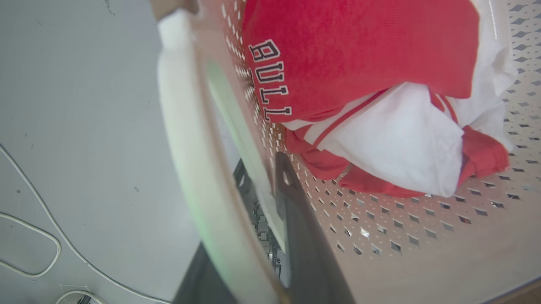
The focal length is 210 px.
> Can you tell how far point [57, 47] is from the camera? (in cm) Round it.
Point [57, 47] sits about 42 centimetres away.
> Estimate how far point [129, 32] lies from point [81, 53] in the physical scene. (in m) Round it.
Straight line: 0.12 metres.
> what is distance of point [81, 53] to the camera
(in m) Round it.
About 0.43 metres from the camera.
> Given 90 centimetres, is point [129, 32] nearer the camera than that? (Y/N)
Y
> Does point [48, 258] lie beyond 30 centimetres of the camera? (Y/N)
Y
